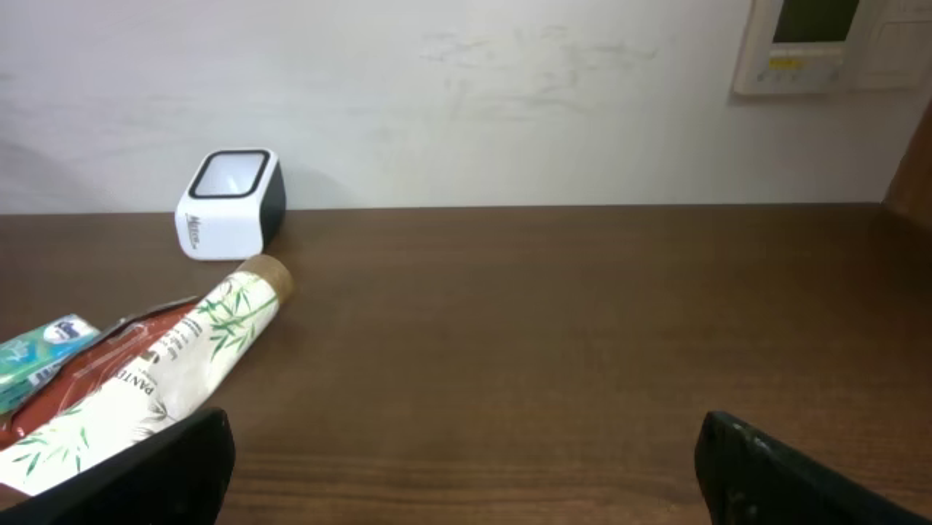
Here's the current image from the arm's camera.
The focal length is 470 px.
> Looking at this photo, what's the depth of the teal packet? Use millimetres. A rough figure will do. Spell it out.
three hundred thirty-eight millimetres
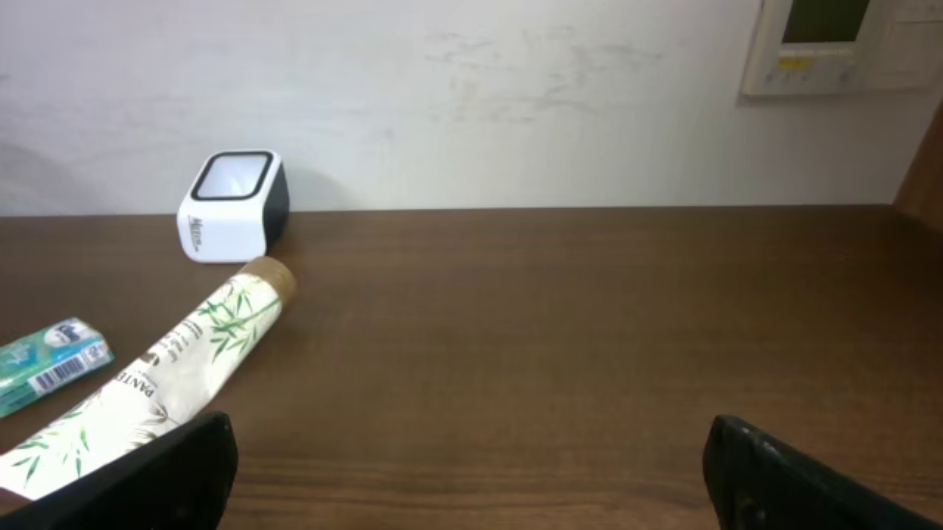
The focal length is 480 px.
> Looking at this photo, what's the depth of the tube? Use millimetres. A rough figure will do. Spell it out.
two hundred ninety-eight millimetres
